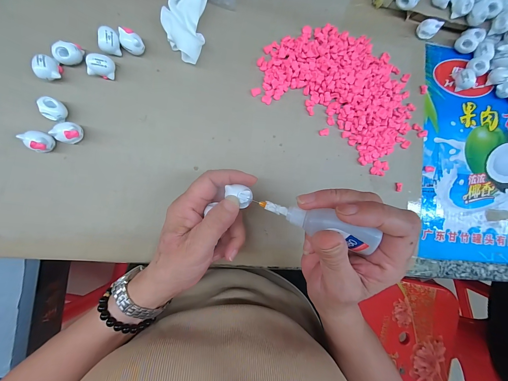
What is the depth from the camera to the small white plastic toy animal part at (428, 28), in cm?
30.5
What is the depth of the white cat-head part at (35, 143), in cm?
23.4
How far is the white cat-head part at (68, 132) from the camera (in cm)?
23.9
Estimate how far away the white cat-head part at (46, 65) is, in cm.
23.5
